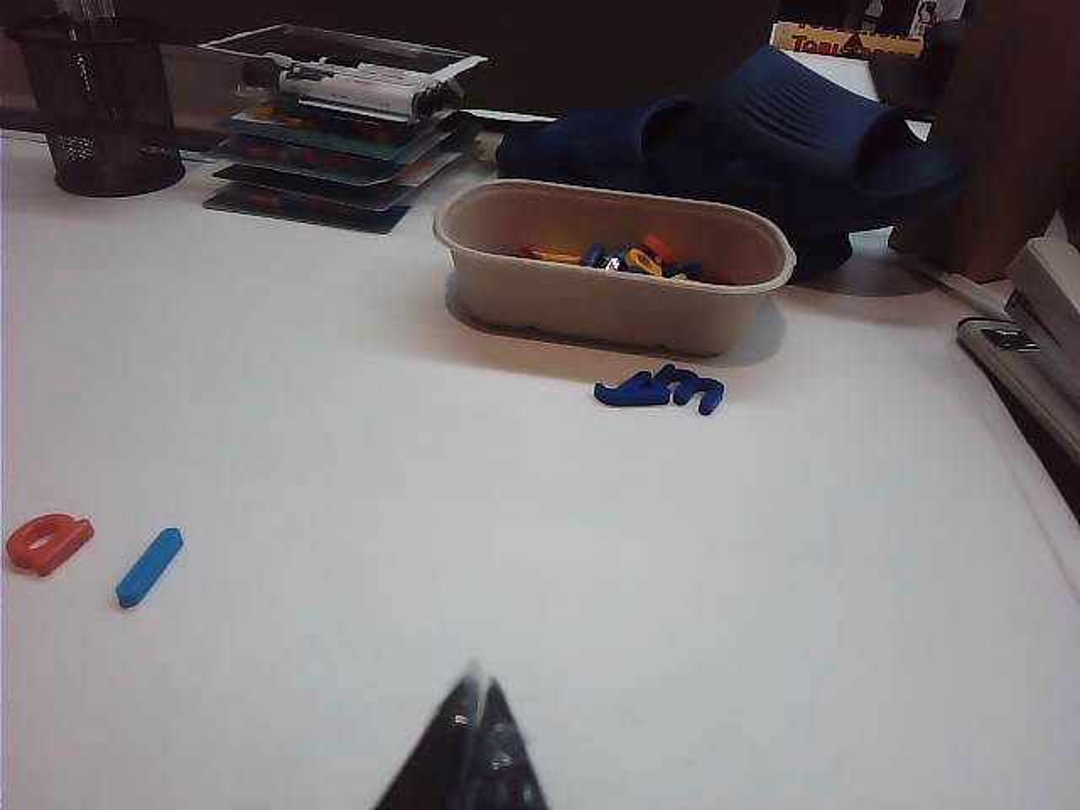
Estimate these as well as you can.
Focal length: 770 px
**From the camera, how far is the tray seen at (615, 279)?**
It's roughly 37 cm from the lens.

